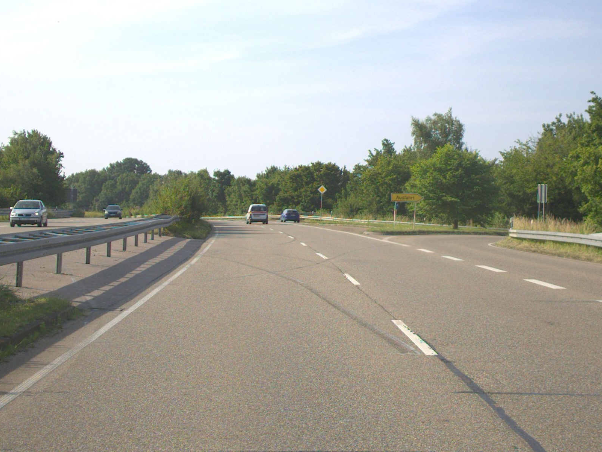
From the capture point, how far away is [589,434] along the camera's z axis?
8.57 metres

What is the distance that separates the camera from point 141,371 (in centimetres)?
1174

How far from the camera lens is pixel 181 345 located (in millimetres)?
13845

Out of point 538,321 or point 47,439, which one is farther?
point 538,321

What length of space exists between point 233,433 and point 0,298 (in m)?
9.24

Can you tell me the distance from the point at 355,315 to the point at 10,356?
6.34 m

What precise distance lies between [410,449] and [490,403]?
208 centimetres

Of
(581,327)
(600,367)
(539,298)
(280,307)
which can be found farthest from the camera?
(539,298)

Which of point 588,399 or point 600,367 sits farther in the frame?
point 600,367

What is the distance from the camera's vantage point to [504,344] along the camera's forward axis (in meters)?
14.0

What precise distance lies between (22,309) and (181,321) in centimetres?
203

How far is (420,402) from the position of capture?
9961 millimetres

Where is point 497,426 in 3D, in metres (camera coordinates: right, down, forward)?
(1.36, 1.38, 8.96)

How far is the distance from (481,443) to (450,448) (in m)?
0.29

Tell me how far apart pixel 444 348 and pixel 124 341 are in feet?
11.5

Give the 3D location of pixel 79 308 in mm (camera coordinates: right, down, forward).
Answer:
(-2938, 1085, 17150)

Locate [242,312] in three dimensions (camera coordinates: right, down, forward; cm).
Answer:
(-82, 120, 1799)

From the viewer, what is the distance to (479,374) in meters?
11.5

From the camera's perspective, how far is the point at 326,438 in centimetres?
847

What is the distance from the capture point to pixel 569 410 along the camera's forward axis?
963cm

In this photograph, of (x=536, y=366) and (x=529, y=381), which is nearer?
(x=529, y=381)

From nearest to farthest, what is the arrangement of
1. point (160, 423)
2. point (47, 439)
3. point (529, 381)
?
point (47, 439) → point (160, 423) → point (529, 381)

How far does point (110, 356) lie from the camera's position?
12.8m
